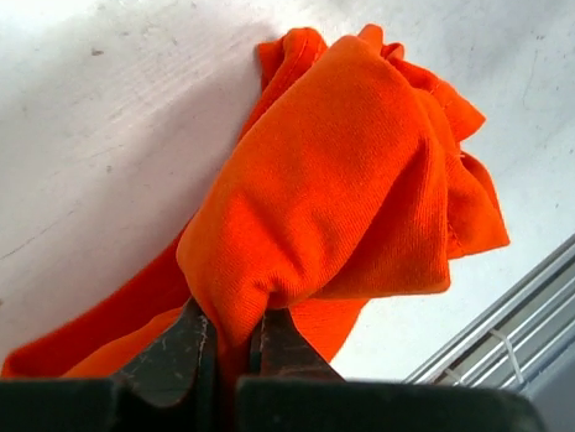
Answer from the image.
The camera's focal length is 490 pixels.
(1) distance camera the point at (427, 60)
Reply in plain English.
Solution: 24.8 cm or so.
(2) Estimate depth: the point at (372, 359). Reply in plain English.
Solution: Estimated at 30.3 cm.
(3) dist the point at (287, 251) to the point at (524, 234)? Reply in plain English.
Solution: ~27.8 cm
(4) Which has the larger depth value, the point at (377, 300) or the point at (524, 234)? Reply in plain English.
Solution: My answer is the point at (524, 234).
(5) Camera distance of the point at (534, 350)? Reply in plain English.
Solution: The depth is 40.1 cm.
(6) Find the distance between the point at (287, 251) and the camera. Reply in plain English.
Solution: About 10.9 cm from the camera.
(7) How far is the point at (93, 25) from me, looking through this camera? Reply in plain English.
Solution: Roughly 17.2 cm from the viewpoint.
